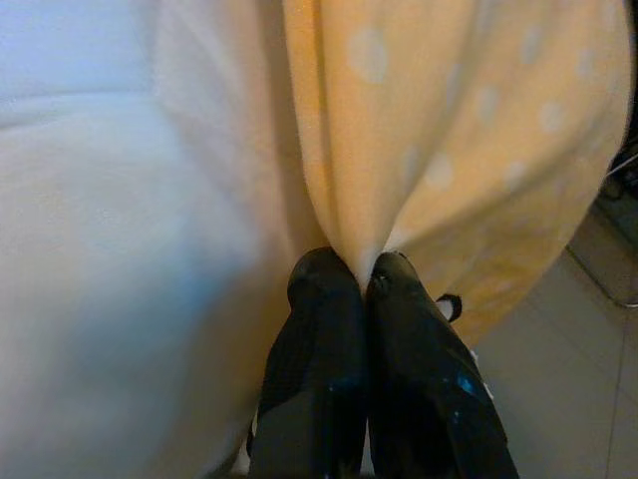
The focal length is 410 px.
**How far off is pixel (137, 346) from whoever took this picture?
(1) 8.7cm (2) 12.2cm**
1

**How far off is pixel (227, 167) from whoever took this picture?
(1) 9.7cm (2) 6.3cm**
1

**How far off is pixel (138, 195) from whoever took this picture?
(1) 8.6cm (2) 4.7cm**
1

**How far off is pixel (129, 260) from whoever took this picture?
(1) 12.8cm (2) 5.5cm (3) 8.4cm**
3

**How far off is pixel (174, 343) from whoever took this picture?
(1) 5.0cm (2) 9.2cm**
2

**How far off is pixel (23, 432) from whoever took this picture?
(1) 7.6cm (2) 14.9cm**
1

